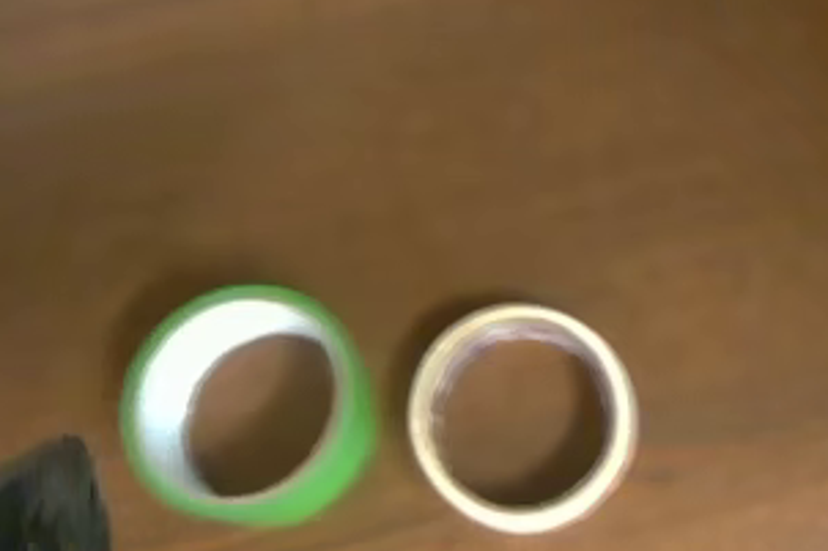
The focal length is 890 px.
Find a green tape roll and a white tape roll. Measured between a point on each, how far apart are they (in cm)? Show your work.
Green tape roll: pixel (245, 313), depth: about 37.2 cm
White tape roll: pixel (514, 322), depth: about 39.0 cm
Difference in the image plane: about 11.2 cm
Depth difference = 39.0 - 37.2 = 1.8 cm
Total distance = sqrt(difference in the image plane^2 + depth difference^2) = sqrt(11.2^2 + 1.8^2) = 11.3 cm
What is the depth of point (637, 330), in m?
0.411
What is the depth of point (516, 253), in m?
0.427
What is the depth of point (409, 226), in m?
0.431
